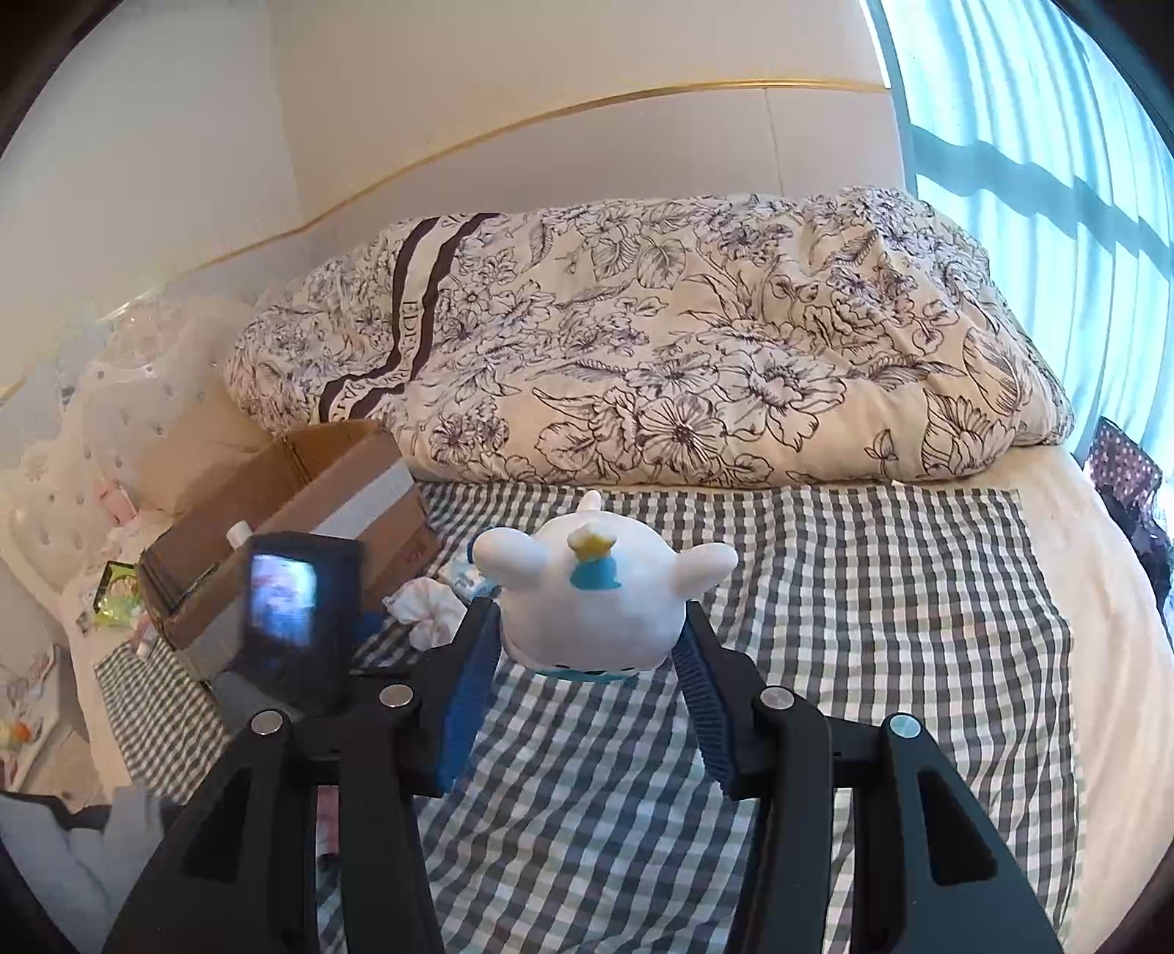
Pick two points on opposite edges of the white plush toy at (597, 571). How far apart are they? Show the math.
True size ≈ 4.0 cm
Edges: (555, 677), (620, 514)
Size in the image = √((620 − 555)² + (677 − 514)²) = 175 px
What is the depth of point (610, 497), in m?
0.462
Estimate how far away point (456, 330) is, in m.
0.757
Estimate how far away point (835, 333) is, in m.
0.414
